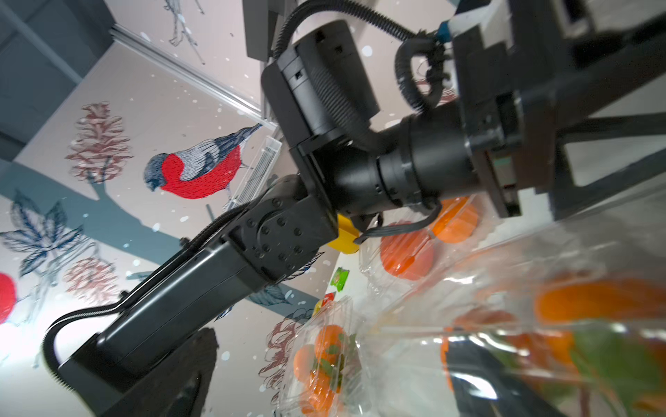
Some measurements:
> Find the distance between the spot at pixel [196, 383] and the camera. Report lengths in centimetres. A rough figure will do. Leave out the unit.
8
> please estimate depth for the spot at pixel [318, 289]
Report lengths in centimetres. A rough figure will do. Leave out the unit.
80
> Can you tell me whether the spot at pixel [485, 231] or the spot at pixel [244, 360] is closer to the camera?
spot at pixel [485, 231]
> From the camera's point of view, which is nearer: the spot at pixel [54, 299] or the spot at pixel [469, 97]?
spot at pixel [469, 97]
> Estimate the distance from the camera to the spot at pixel [496, 379]. Report lengths in centimetres. A rough figure will do. Leave out the unit.
7
